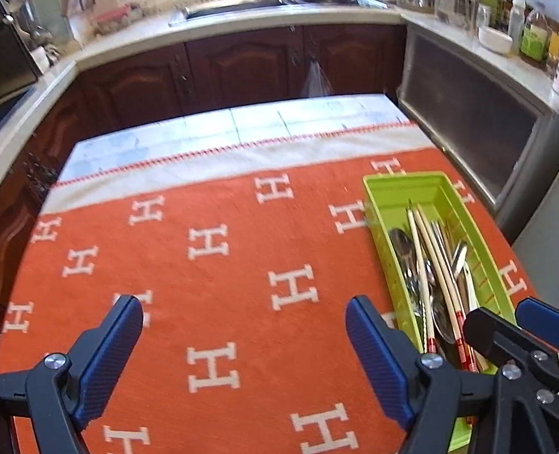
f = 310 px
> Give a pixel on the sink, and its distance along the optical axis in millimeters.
column 233, row 5, 954 mm
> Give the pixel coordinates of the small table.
column 253, row 122
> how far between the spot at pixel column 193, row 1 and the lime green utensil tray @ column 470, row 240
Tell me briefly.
It comes to 1368 mm.
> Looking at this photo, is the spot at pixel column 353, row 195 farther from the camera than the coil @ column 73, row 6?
I don't see a coil.
